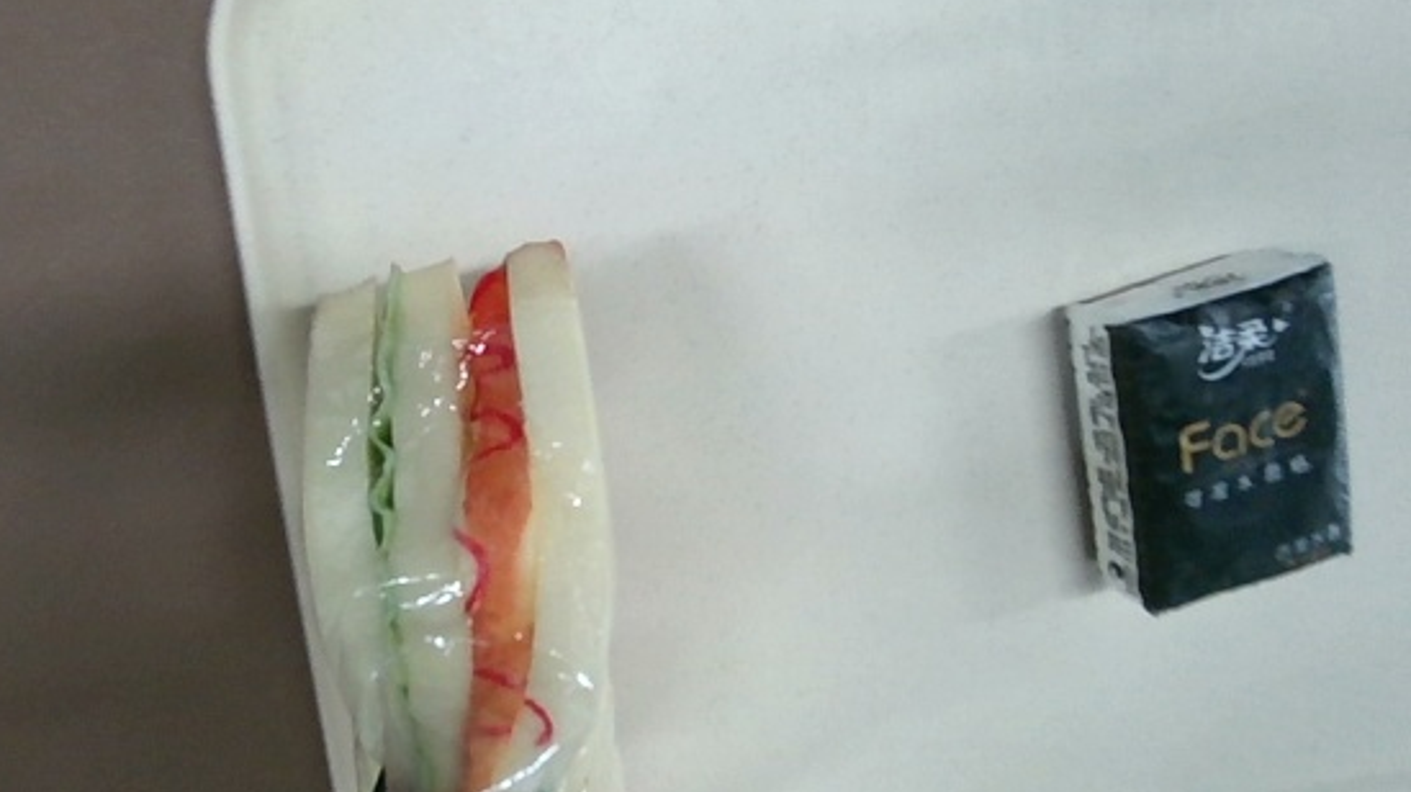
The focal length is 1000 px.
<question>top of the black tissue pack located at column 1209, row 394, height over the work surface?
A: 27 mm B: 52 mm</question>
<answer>A</answer>
